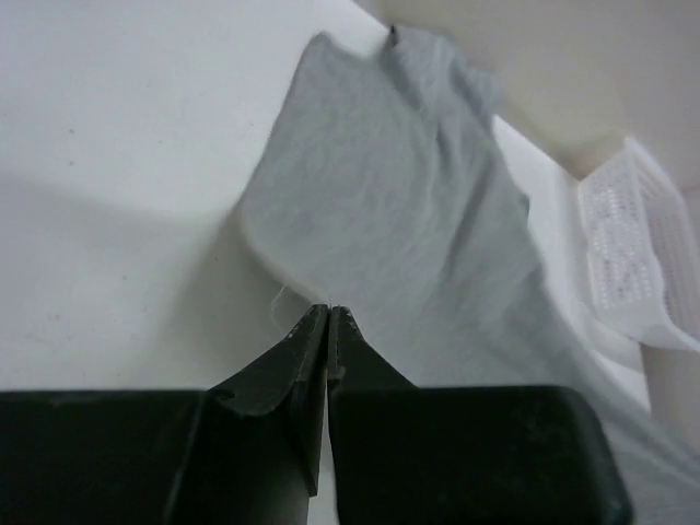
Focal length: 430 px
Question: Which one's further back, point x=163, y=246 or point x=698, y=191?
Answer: point x=698, y=191

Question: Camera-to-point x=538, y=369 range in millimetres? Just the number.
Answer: 542

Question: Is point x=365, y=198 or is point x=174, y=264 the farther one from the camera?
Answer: point x=365, y=198

